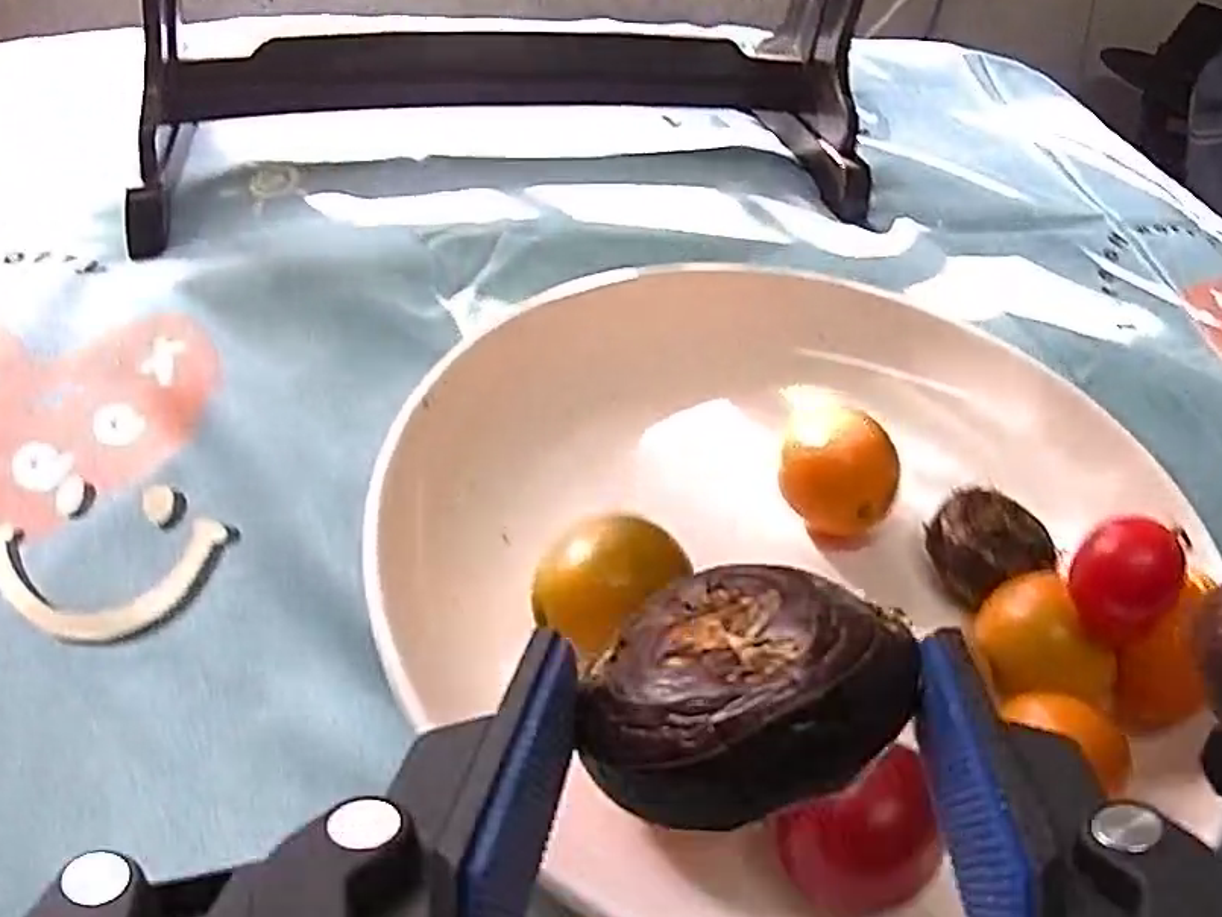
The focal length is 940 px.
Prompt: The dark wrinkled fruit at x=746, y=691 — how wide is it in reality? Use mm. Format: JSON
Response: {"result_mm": 45}

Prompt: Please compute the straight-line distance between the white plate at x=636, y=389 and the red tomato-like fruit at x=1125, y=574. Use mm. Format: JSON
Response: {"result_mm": 169}

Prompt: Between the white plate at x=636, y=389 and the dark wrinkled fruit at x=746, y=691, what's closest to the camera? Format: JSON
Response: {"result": "dark wrinkled fruit"}

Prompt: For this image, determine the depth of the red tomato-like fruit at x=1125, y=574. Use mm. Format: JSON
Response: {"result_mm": 218}

